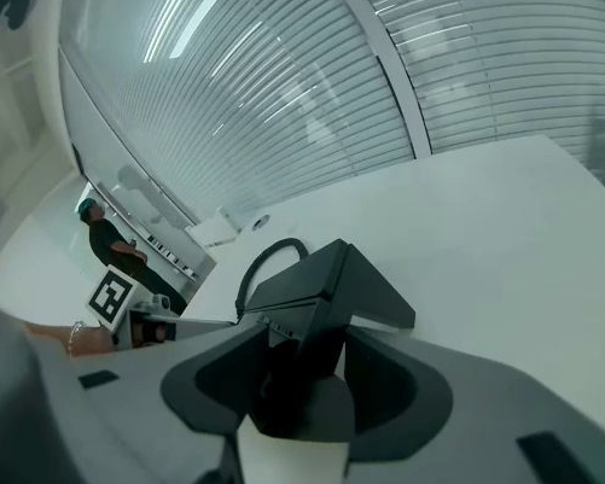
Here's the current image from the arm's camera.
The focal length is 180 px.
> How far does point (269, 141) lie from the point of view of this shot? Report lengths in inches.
18
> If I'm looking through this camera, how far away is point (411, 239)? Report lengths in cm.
21
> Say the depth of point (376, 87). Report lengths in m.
0.28
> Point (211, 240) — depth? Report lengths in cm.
73
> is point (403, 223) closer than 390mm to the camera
yes
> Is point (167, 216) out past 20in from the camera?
yes
